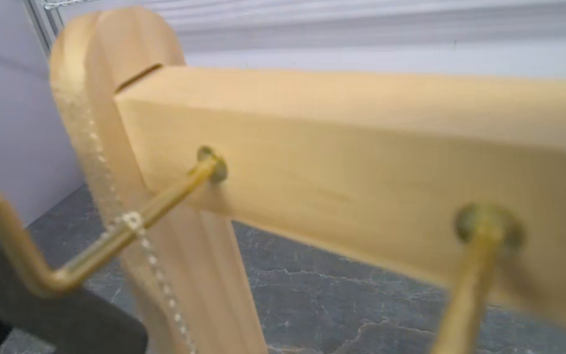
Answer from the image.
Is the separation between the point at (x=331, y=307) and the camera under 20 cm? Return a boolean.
false
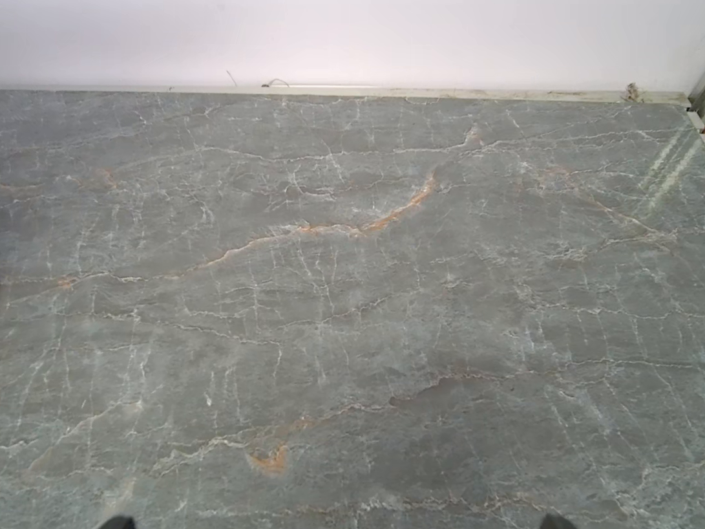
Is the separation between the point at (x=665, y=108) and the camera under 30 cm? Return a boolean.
false
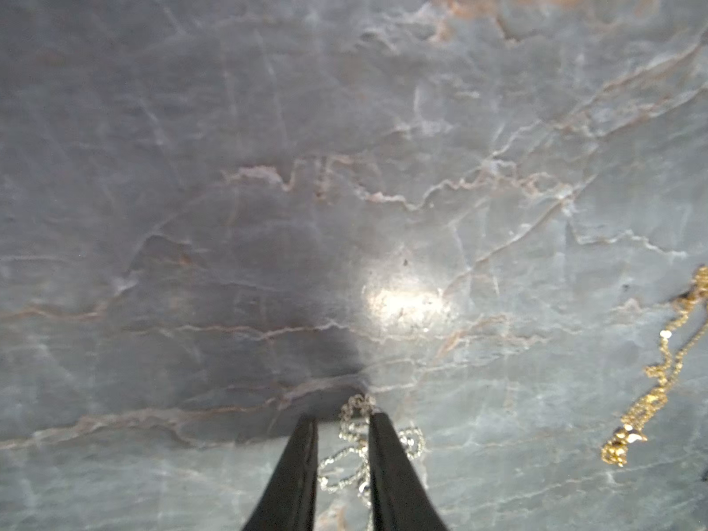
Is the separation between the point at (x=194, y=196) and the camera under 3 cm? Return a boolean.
false
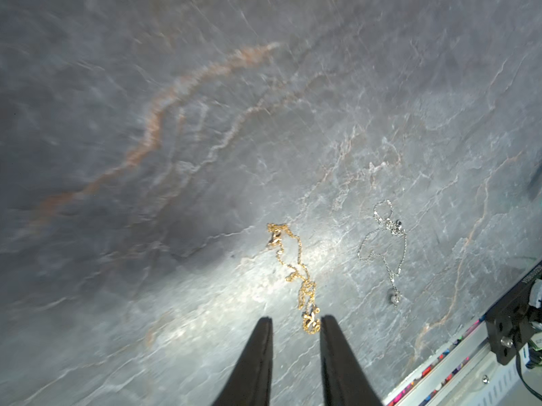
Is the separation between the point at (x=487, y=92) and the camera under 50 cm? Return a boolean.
true
